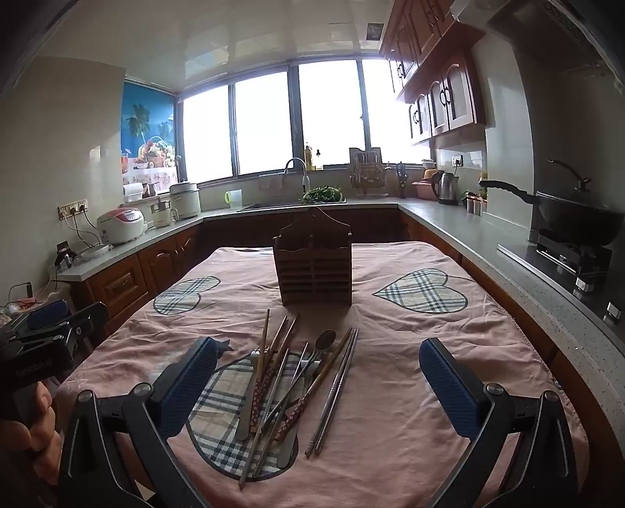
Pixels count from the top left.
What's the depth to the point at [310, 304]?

0.48 m

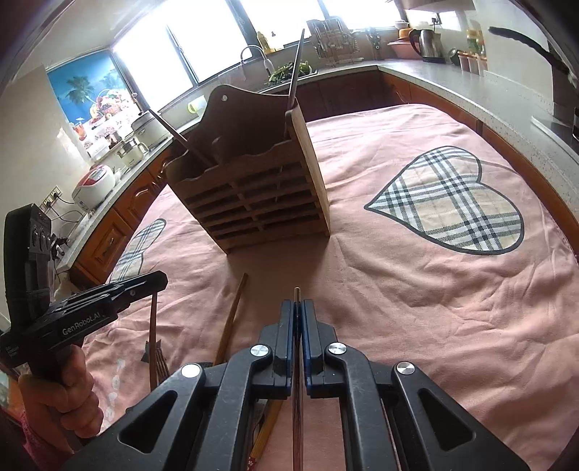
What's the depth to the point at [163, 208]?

0.49 m

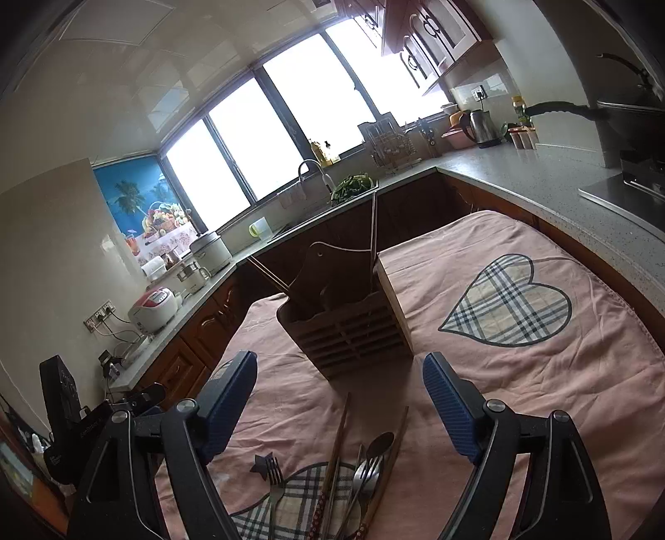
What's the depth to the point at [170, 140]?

1.93 m

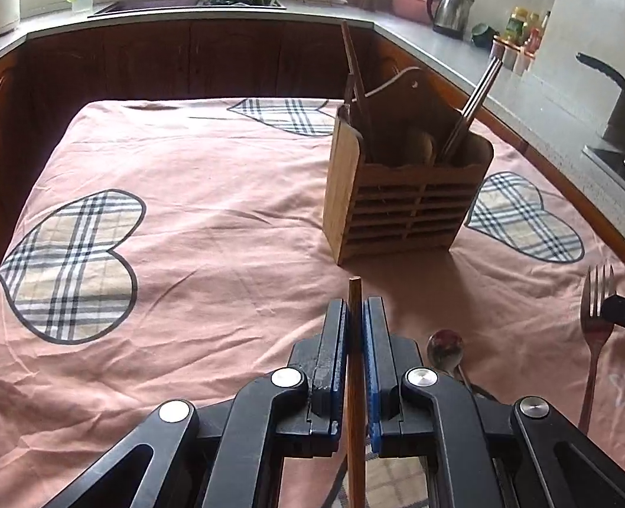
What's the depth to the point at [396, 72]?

1.12 m

